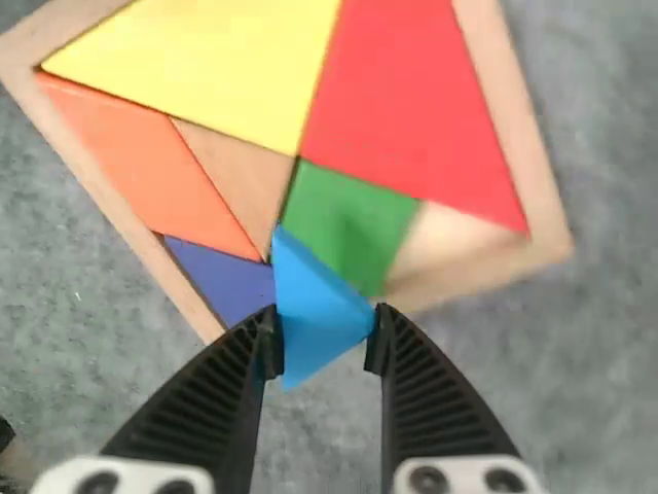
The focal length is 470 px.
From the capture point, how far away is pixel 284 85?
12.4 cm

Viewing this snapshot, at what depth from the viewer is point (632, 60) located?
0.13m

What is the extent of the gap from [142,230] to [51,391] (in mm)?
95

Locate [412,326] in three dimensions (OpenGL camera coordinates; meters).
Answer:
(0.022, -0.021, -0.115)

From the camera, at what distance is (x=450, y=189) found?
13.6 centimetres

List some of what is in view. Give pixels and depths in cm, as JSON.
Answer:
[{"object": "green square", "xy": [344, 232], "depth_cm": 14.4}, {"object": "bare pocket", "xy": [452, 242], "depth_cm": 15.0}, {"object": "tray", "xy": [537, 185], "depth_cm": 13.5}, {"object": "blue triangle", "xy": [309, 310], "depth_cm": 12.1}]

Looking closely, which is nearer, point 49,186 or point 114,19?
point 114,19

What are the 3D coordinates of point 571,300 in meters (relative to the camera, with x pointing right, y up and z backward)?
(0.085, -0.020, -0.161)

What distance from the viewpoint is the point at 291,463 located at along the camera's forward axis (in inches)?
8.09

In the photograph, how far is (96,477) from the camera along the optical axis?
7.2 cm

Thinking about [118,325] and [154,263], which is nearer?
[154,263]

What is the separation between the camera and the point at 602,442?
19.2cm

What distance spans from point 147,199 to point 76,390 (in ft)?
0.32

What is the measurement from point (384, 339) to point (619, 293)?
0.319 feet

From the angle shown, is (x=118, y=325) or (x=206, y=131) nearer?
(x=206, y=131)

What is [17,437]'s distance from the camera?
203 mm

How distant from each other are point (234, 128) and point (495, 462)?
0.331 feet

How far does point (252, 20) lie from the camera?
0.389 ft
